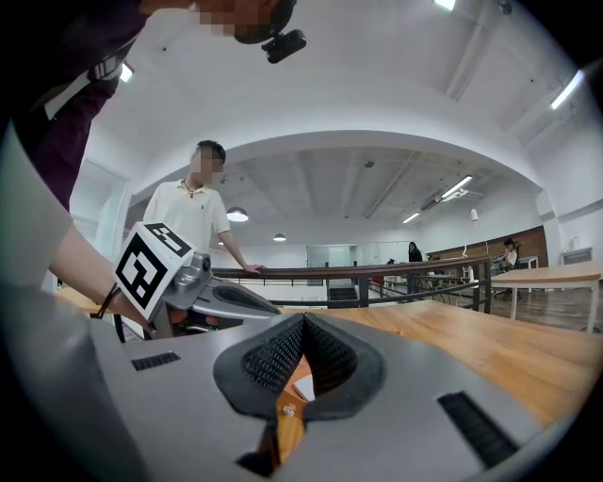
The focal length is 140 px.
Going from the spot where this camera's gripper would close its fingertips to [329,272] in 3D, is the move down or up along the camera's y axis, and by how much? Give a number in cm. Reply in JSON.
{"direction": "down", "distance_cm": 18.9}

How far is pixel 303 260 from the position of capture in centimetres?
609.7

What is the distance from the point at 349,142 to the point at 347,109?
0.429 m

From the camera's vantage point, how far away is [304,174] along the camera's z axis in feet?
12.736

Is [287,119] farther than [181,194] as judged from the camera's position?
Yes

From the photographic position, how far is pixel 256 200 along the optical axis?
5.121m

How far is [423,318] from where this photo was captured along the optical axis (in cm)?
48.0

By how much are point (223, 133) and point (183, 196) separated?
128.5 cm

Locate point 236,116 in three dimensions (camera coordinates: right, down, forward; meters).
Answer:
(-0.895, -1.634, 1.446)

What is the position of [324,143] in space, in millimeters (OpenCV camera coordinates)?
(225, -999, 1326)

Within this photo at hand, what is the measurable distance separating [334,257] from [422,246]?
4.487 meters

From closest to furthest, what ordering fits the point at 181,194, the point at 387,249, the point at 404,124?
the point at 181,194
the point at 404,124
the point at 387,249

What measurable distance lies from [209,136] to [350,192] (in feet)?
14.340

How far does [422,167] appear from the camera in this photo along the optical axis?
9.926ft

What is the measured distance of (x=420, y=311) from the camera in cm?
57.5

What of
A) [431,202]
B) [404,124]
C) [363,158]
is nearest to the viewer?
[404,124]

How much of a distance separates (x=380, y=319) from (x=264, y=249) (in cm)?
624.7

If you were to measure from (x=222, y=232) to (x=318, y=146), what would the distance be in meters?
1.272

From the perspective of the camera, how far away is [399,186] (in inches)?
159.52

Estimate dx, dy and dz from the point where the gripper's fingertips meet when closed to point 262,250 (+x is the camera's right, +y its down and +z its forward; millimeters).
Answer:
(-1882, 521, 6337)

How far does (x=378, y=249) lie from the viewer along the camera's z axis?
6.047 meters

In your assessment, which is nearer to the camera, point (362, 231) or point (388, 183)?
point (388, 183)

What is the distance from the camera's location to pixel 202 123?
1571 millimetres

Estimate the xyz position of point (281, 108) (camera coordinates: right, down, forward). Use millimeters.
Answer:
(-262, -1555, 1343)

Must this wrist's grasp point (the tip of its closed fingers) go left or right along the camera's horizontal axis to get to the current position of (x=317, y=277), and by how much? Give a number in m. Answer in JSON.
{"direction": "right", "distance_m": 0.109}

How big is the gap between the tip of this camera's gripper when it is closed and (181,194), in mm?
1030

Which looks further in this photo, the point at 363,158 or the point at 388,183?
the point at 388,183
